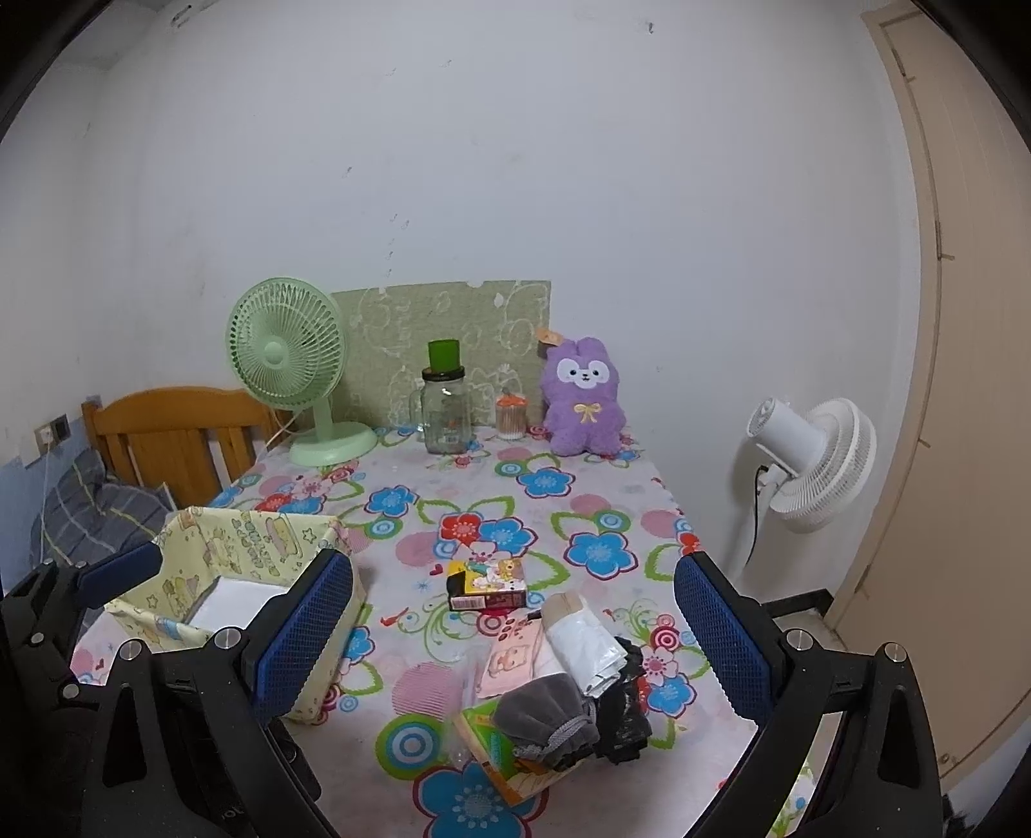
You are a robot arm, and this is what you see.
further back: the pink packet located at (508, 657) or the small printed carton: the small printed carton
closer one (the desk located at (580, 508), the green-orange packet located at (508, 760)): the green-orange packet
true width of the purple plush: 123 mm
